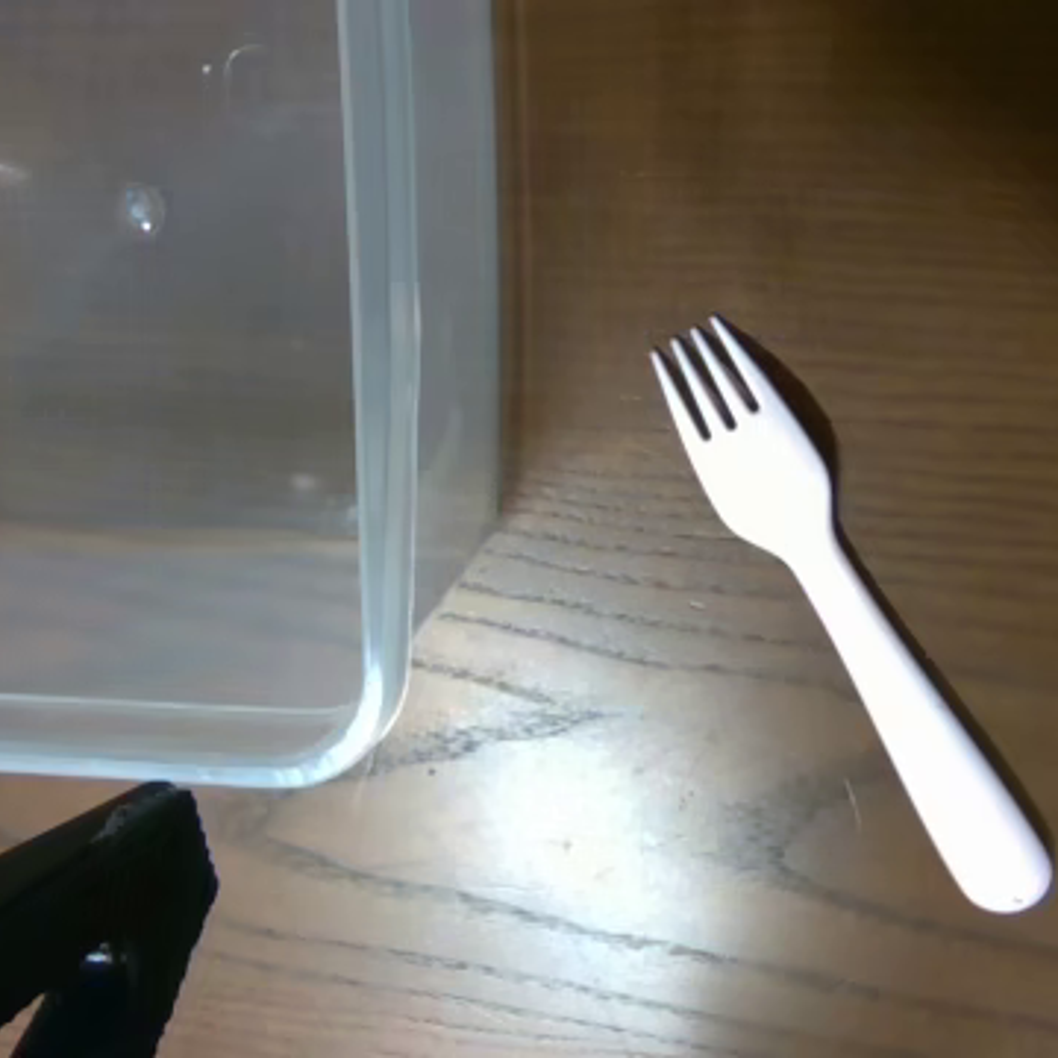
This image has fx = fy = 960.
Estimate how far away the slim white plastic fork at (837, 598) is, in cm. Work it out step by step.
True span ≈ 15.9 cm
Edge pixels: (684, 343), (1024, 910)
Apparent span = √((1024 - 684)² + (910 - 343)²) = 661 px
Depth = focal length · true span / apparent span = 960 · 15.9 / 661 = 23.1 cm
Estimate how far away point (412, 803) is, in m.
0.251
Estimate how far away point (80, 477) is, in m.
0.241
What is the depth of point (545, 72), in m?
0.208
